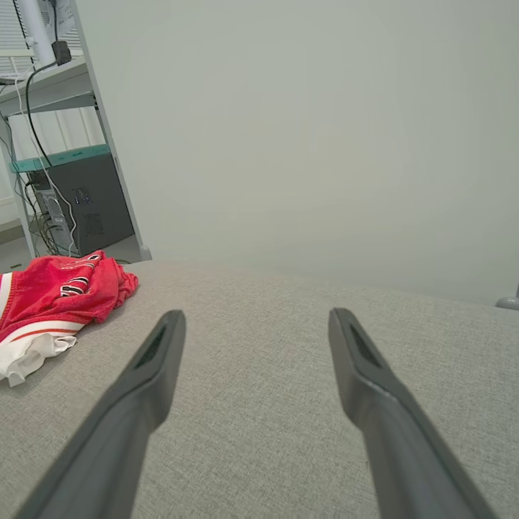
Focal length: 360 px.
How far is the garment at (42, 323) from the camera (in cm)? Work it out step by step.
True size ≈ 10.6 cm
Endpoints: (7, 273), (63, 352)
Size in the image = sqrt((63 - 7)^2 + (352 - 273)^2) = 97 px
Distance = focal length * true size / size in the image = 360 * 10.6 / 97 = 39.3 cm
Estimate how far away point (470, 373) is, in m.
0.27
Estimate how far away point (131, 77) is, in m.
0.85
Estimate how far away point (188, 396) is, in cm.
28.7
